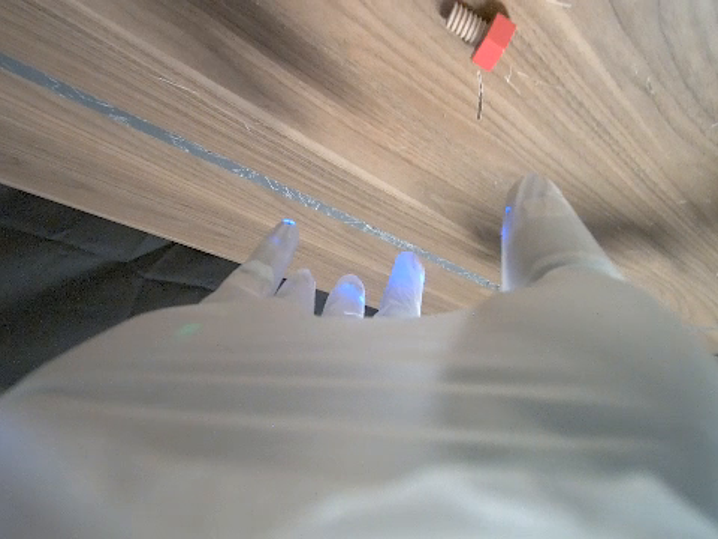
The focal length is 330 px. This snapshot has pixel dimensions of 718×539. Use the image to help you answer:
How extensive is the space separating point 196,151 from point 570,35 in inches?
11.78

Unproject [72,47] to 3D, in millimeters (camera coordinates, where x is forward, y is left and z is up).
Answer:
(229, 197, 141)

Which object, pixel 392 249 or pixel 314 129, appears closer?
pixel 314 129

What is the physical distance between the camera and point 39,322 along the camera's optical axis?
0.41 meters

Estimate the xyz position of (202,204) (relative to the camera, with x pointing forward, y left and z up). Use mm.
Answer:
(399, 189, 72)

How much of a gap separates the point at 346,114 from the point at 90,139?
0.25m

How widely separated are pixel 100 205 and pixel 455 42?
0.46 meters

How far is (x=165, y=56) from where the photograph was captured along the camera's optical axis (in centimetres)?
22.9

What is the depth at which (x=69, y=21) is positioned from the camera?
213mm

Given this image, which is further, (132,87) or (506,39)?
(132,87)

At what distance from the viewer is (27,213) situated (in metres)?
0.42

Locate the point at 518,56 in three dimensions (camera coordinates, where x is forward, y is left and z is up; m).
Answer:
(0.206, -0.096, 0.119)

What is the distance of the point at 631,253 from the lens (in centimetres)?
40.0

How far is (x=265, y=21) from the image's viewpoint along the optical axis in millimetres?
202

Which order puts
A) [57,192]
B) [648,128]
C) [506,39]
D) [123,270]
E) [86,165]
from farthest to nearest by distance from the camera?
[123,270] > [57,192] > [86,165] > [648,128] > [506,39]

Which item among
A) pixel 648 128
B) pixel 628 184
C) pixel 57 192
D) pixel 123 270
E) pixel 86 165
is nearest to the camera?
pixel 648 128

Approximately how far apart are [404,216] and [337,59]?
0.611ft

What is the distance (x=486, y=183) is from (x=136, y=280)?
18.98 inches

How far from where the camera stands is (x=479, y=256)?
1.476 feet

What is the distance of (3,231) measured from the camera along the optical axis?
0.41m

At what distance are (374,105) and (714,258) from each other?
0.43m

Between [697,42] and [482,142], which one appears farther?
[482,142]

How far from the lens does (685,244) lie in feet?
1.21
